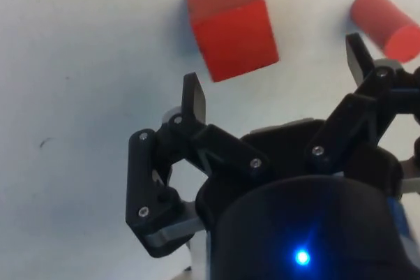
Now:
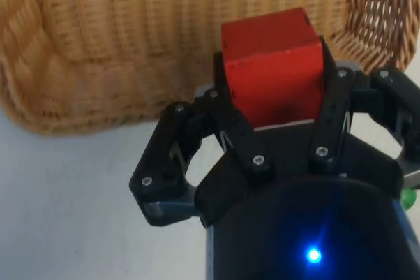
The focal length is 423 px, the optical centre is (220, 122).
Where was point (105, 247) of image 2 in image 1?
[105, 81]
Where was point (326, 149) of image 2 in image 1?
moved
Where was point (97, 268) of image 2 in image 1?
[96, 108]
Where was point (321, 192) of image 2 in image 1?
on the gripper
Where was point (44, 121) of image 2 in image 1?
out of view
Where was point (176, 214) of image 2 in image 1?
moved
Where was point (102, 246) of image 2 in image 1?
[101, 78]
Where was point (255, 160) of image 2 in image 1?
moved
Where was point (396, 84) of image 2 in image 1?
moved
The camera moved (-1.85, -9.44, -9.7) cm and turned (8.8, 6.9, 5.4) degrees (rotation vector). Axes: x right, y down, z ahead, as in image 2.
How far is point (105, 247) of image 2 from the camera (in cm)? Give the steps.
Same point in image 1: (105, 81)
Lens distortion: small
Corrected for the turn = (105, 81) rotated by (-8.8, -6.9, -5.4) degrees = (48, 160)
Parallax in y = 160 - 247 = -87 px
Pixels from centre = 160 - 122 = 38 px
Depth = (focal length × move down - pixels from centre × move ahead) / parallax = (423 × (-9.44) - 38 × (-9.7)) / (-87) = (-3993.12 - (-368.6)) / (-87) = -3624.52 / (-87) = 41.7 cm
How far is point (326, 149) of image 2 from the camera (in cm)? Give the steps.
Same point in image 1: it moved, so can't triangulate
Estimated depth ≈ 13.6 cm
